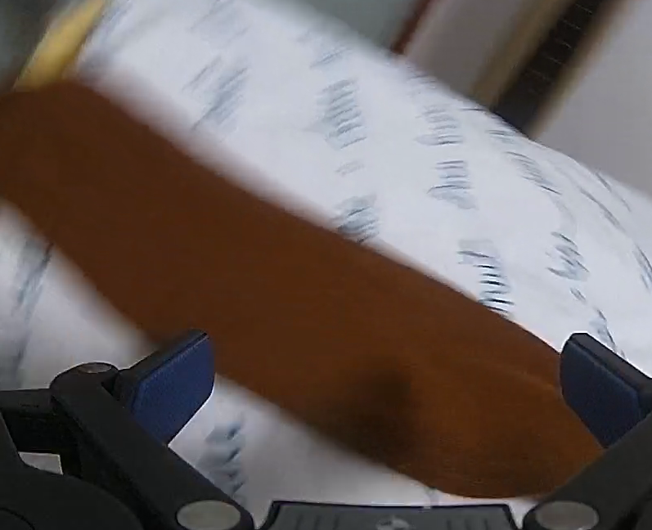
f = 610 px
estimated depth of the point at 460,235: 33.0 cm
range the point at 510,206 to the point at 76,199: 25.4 cm
farther one between the point at 146,334 and the point at 86,401: the point at 146,334
